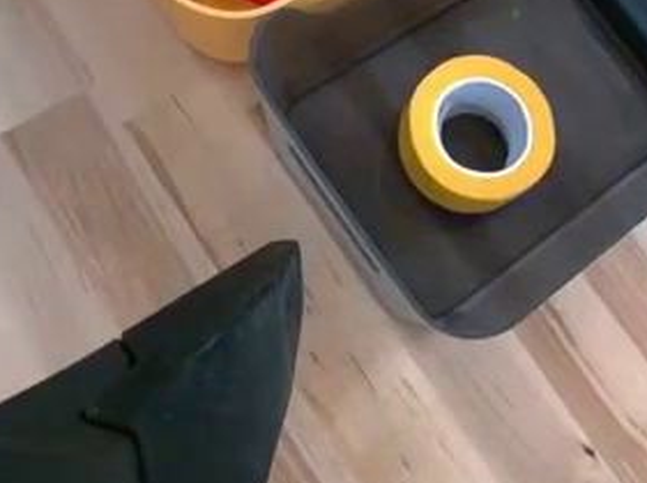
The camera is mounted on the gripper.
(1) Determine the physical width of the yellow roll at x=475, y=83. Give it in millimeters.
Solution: 63 mm
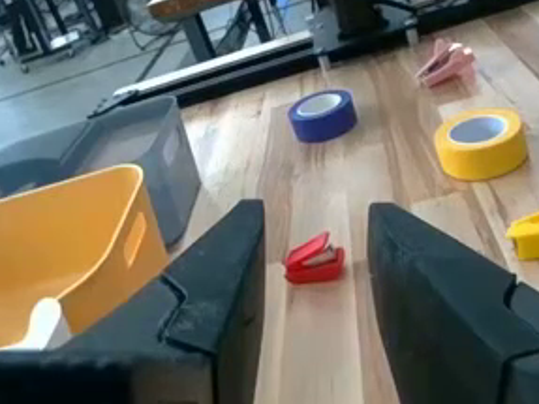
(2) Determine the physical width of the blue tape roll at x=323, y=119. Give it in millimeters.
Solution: 60 mm
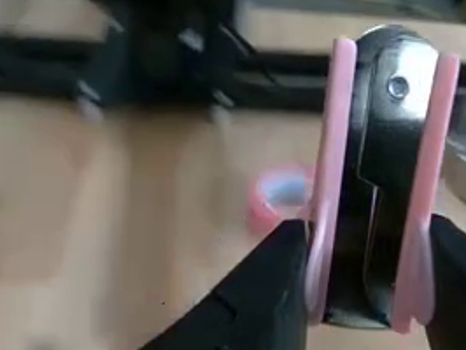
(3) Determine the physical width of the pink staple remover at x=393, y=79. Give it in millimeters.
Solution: 22 mm
